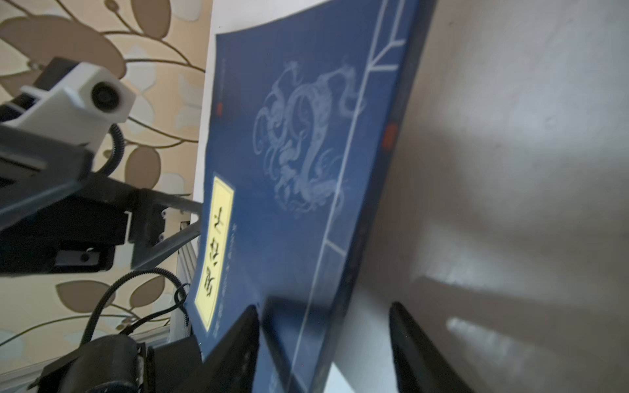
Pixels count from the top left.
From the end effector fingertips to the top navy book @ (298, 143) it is 7 cm.
